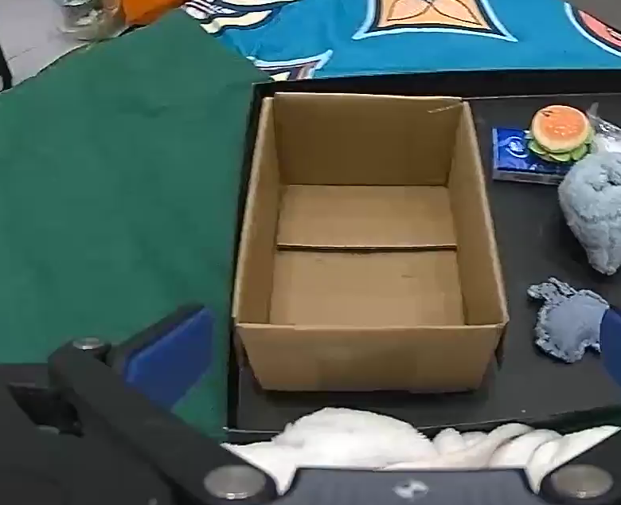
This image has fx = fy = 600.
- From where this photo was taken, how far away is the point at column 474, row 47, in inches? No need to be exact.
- 24 in from the camera.
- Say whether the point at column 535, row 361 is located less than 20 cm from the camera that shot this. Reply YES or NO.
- NO.
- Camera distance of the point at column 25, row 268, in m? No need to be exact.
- I'd say 0.48 m.
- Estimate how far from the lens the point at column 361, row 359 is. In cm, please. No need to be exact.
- Somewhere near 33 cm.
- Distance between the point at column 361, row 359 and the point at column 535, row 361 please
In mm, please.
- That's roughly 146 mm.
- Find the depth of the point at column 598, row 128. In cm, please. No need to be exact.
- About 46 cm from the camera.
